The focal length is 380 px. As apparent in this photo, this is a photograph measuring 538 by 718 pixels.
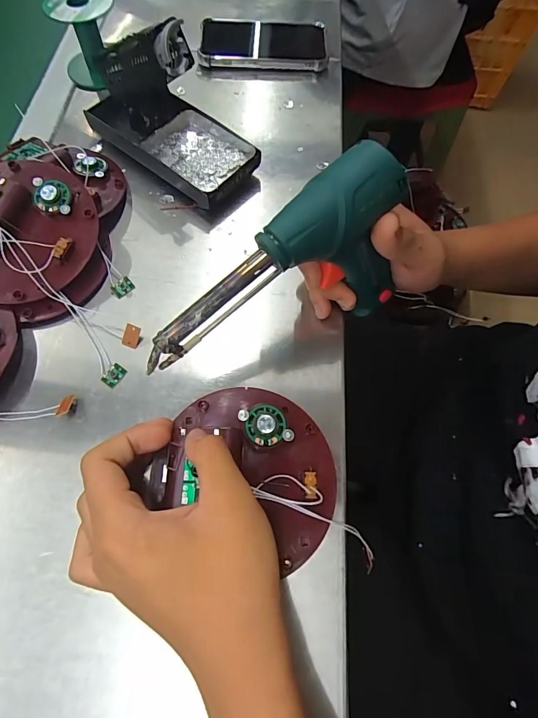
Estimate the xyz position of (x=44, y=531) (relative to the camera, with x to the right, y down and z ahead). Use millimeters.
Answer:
(-147, 111, 246)

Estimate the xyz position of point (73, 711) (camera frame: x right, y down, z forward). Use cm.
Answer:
(-11.0, 19.5, 21.9)

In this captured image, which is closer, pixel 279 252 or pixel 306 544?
pixel 279 252

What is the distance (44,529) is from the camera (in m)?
0.246

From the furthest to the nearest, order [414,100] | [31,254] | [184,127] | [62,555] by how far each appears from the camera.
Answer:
[414,100], [184,127], [31,254], [62,555]

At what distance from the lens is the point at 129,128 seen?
362mm

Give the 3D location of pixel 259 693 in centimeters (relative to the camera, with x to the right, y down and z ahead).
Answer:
(-0.5, 13.8, 16.8)

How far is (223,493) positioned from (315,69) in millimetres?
465

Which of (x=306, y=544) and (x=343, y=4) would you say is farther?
(x=343, y=4)

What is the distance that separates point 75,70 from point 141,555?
1.623 ft

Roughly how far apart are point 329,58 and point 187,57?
229 mm

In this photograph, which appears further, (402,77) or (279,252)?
(402,77)

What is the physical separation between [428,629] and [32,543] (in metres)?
0.292

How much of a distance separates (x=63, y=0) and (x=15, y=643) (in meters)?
0.541

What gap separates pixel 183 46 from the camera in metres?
0.269

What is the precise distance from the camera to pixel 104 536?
0.595 feet

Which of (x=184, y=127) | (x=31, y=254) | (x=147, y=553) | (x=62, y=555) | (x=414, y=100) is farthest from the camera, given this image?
(x=414, y=100)

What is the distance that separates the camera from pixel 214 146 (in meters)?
0.354

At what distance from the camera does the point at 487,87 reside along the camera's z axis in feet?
4.769

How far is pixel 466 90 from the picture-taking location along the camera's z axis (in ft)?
2.773

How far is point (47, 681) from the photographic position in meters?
0.221

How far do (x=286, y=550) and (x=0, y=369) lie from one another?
0.233 metres

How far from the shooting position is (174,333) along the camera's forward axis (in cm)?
21.4
